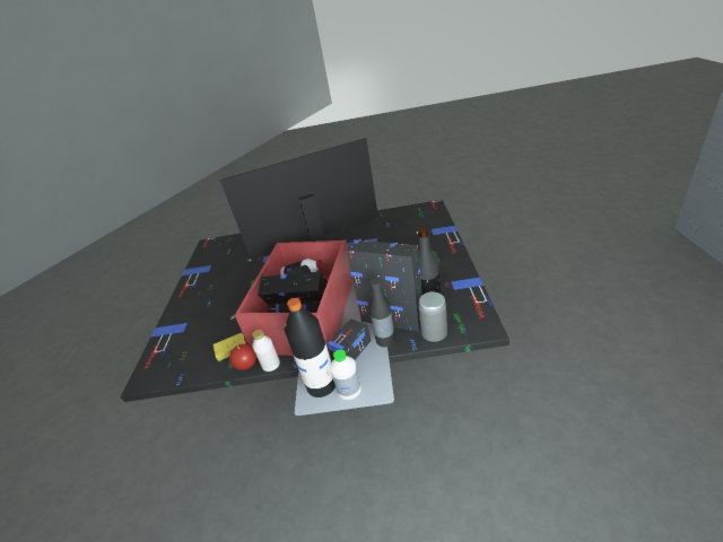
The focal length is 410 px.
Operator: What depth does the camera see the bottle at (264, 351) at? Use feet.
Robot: 3.9 ft
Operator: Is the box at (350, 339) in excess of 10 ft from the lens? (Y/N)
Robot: N
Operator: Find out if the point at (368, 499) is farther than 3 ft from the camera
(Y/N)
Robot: Y
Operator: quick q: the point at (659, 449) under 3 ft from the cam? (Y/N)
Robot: N
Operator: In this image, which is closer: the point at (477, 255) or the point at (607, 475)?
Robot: The point at (607, 475)
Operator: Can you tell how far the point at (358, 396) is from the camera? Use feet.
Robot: 3.6 ft
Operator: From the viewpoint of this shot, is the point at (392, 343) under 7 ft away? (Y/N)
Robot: Y
